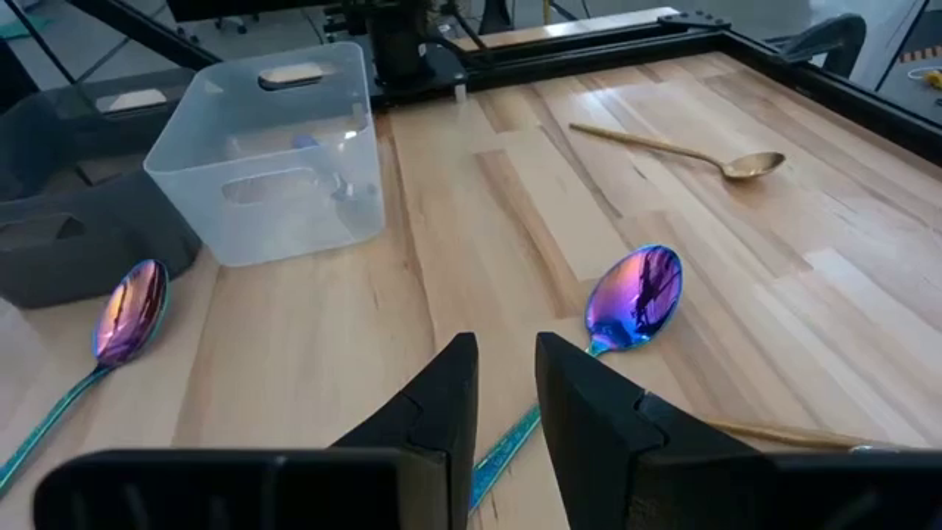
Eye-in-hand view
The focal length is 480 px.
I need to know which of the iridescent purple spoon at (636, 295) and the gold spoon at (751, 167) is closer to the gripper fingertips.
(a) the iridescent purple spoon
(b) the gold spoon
(a) the iridescent purple spoon
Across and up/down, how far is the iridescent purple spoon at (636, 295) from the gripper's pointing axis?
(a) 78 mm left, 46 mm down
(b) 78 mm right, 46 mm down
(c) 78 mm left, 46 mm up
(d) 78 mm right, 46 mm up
(b) 78 mm right, 46 mm down
